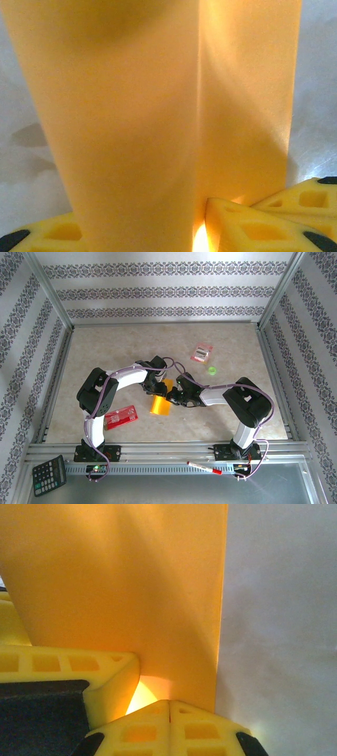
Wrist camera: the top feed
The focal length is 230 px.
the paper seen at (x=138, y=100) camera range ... 6.1 centimetres.
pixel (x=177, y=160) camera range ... 7.3 centimetres.
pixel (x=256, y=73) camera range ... 7.8 centimetres.
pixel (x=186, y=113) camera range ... 7.2 centimetres.
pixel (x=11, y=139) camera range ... 6.5 centimetres.
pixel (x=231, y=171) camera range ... 9.0 centimetres.
